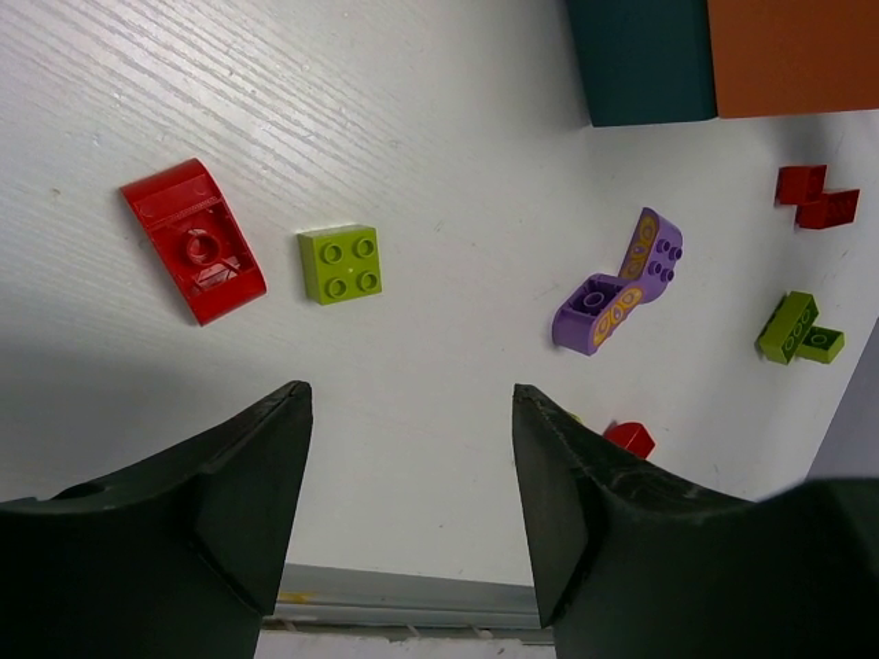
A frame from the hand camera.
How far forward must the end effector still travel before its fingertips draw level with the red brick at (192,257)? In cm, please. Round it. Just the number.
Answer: 8
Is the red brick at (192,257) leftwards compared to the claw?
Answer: yes
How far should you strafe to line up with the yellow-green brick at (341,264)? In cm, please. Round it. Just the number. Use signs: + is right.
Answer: -4
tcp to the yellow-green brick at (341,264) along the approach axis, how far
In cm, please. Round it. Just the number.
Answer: 10
